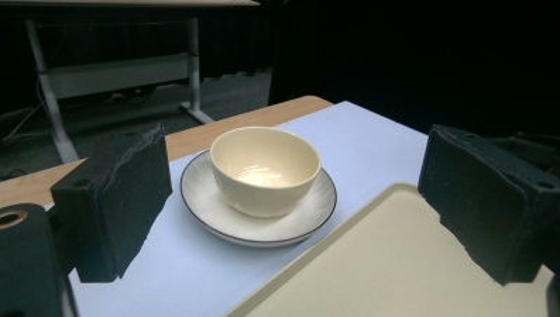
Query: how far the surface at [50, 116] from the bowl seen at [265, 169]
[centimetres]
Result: 151.1cm
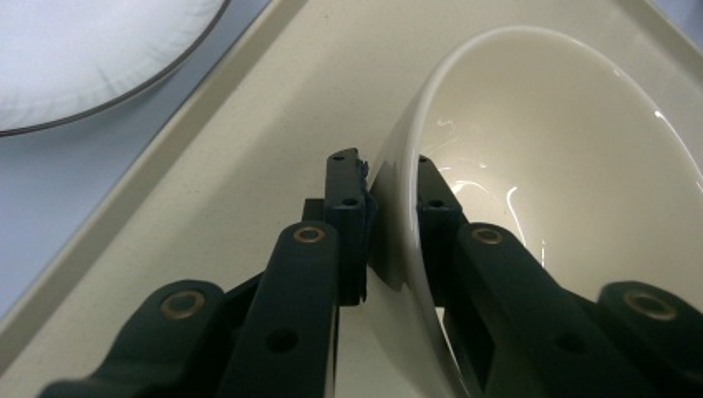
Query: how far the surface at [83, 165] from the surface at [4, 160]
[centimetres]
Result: 2.6cm
